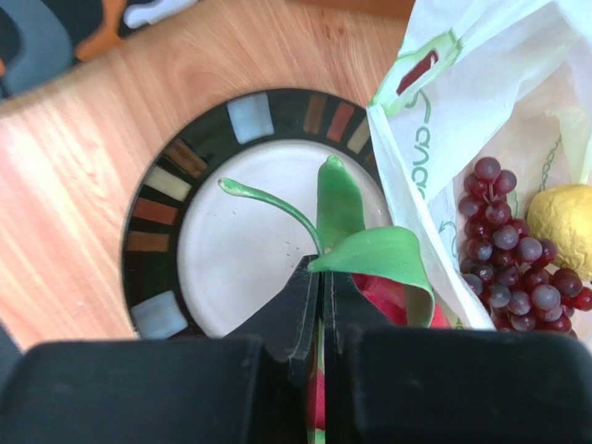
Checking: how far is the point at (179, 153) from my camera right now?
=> I'd estimate 9.5 inches.
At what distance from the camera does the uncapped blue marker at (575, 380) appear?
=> I can't tell, because I don't see any uncapped blue marker.
